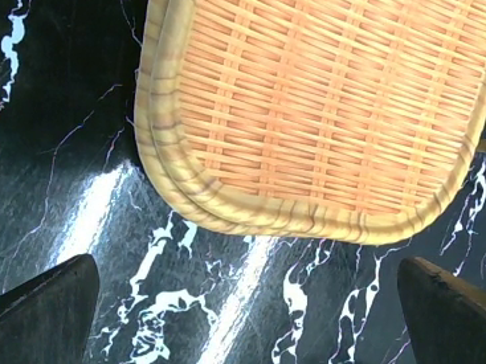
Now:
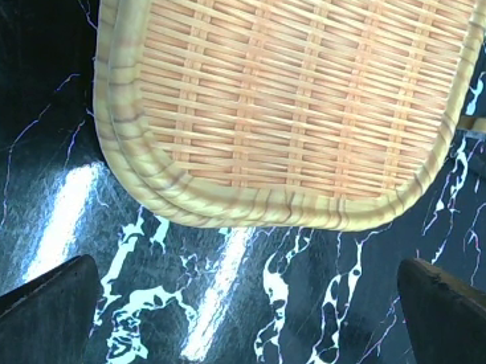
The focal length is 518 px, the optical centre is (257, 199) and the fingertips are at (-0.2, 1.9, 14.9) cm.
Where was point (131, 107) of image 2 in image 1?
[169, 115]
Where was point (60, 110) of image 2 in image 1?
[102, 117]
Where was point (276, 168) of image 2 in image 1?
[301, 180]
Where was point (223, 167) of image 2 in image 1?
[251, 176]
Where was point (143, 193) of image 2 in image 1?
[175, 198]
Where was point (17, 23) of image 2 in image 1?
[69, 35]
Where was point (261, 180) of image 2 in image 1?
[286, 191]
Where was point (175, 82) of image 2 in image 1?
[210, 95]
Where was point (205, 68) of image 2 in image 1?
[239, 83]
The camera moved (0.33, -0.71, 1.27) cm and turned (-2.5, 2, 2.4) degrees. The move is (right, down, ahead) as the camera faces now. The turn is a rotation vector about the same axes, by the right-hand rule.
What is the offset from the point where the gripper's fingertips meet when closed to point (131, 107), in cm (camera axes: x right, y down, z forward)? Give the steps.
In image 1: (169, 115)
Lens distortion: small
Corrected for the turn = (169, 115) rotated by (2.5, -2, -2.4) degrees = (146, 95)
Disparity in x = 146 - 131 = 15 px
Pixels from centre = 146 - 257 = -111 px
Depth = (focal length × move right - pixels from centre × move ahead) / disparity = (518 × 0.33 - (-111) × 1.27) / 15 = (170.94 - (-140.97)) / 15 = 311.91 / 15 = 20.8 cm
Right of the camera = (x - centre x) × depth / focal length = (131 - 257) × 20.8 / 518 = -5.1 cm
Down from the camera = (y - centre y) × depth / focal length = (107 - 199) × 20.8 / 518 = -3.7 cm
Offset = (right, down, depth) - fingertips = (-5.1, -3.7, 20.8) - (-0.2, 1.9, 14.9) = (-4.9, -5.6, 5.9) cm
Between the fingers? no
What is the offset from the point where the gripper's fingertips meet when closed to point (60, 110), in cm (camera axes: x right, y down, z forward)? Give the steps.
In image 1: (102, 117)
Lens distortion: small
Corrected for the turn = (102, 117) rotated by (2.5, -2, -2.4) degrees = (77, 100)
Disparity in x = 77 - 60 = 17 px
Pixels from centre = 77 - 257 = -180 px
Depth = (focal length × move right - pixels from centre × move ahead) / disparity = (518 × 0.33 - (-180) × 1.27) / 17 = (170.94 - (-228.6)) / 17 = 399.54 / 17 = 23.5 cm
Right of the camera = (x - centre x) × depth / focal length = (60 - 257) × 23.5 / 518 = -8.9 cm
Down from the camera = (y - centre y) × depth / focal length = (110 - 199) × 23.5 / 518 = -4.0 cm
Offset = (right, down, depth) - fingertips = (-8.9, -4.0, 23.5) - (-0.2, 1.9, 14.9) = (-8.7, -5.9, 8.6) cm
Between the fingers? no
